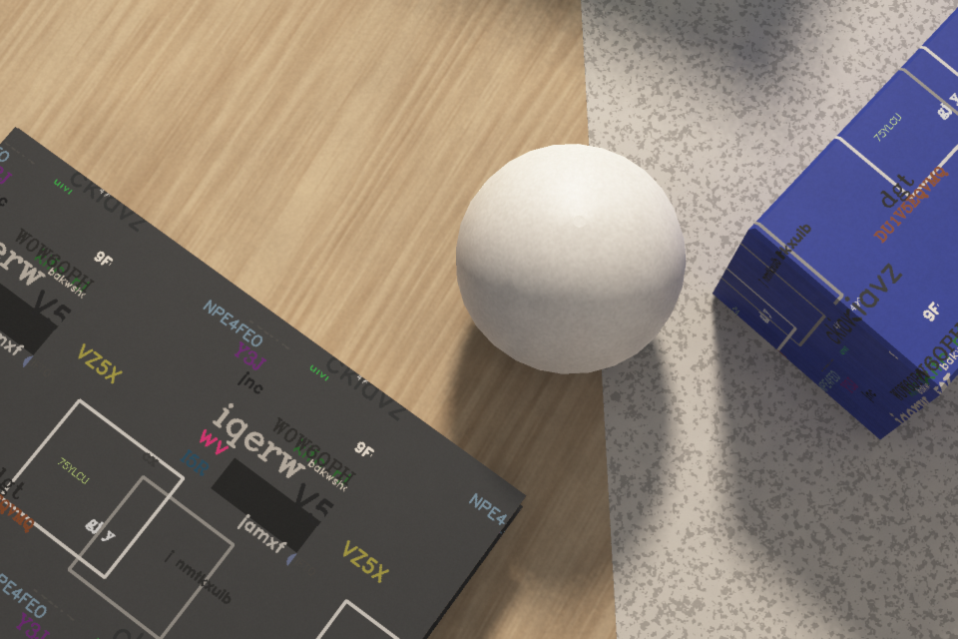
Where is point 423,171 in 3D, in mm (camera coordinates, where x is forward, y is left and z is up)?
(323, 11, 30)

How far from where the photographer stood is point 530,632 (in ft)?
0.978

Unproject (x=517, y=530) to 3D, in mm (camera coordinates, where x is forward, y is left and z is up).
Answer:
(303, -7, -40)

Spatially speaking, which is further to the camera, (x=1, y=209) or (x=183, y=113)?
(x=183, y=113)

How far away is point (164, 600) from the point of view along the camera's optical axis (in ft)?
0.935

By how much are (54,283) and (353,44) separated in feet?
0.262

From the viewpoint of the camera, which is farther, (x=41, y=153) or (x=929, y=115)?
(x=41, y=153)

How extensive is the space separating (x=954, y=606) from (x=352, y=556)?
0.115 m

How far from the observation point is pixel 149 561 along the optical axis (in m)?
0.287

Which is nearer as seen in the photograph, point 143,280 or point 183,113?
point 143,280

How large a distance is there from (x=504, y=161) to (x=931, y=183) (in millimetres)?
87

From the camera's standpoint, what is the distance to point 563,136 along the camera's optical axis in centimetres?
32.6

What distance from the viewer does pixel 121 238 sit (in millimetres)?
303

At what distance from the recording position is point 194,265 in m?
0.302

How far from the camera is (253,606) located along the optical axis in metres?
0.285

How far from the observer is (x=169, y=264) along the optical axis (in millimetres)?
302

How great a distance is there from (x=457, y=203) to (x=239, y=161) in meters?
0.045

